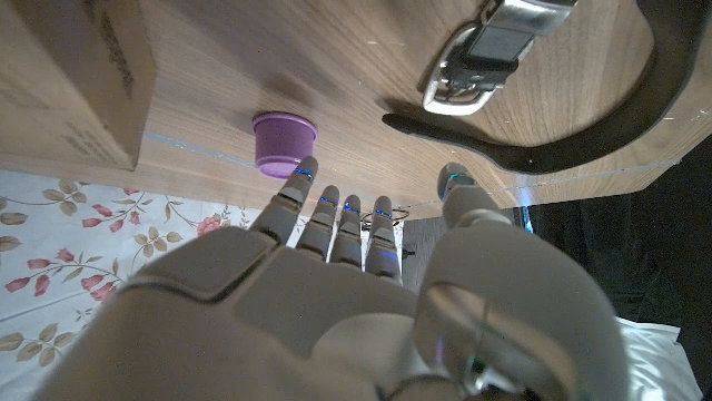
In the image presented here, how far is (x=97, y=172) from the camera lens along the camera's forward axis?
0.359m

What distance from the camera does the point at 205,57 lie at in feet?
0.532

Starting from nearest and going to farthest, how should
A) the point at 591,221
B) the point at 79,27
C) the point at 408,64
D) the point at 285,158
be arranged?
the point at 79,27
the point at 408,64
the point at 285,158
the point at 591,221

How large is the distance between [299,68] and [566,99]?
0.225 m

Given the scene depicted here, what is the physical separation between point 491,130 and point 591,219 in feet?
4.668

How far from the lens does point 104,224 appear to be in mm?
417

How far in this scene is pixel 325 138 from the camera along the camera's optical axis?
0.273 meters

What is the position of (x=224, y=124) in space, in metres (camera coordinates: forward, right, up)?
(0.241, -0.133, 0.077)

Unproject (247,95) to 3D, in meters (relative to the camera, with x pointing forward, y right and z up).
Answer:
(0.200, -0.091, 0.085)

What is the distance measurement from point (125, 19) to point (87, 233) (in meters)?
0.453

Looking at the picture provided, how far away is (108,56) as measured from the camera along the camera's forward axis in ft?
0.349

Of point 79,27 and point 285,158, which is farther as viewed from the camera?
point 285,158

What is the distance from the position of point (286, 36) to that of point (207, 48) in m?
0.052

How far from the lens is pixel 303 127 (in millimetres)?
234

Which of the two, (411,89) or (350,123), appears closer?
(411,89)

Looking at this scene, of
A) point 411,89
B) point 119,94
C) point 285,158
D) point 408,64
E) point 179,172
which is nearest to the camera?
point 119,94

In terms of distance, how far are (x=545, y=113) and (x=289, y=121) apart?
0.788ft

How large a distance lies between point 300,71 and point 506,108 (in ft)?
0.602

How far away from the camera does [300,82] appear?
189 millimetres

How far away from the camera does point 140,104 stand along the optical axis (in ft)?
0.491

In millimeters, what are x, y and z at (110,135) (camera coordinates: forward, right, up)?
(119, -120, 33)

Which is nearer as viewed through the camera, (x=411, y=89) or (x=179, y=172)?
(x=411, y=89)

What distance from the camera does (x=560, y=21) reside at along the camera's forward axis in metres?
0.129
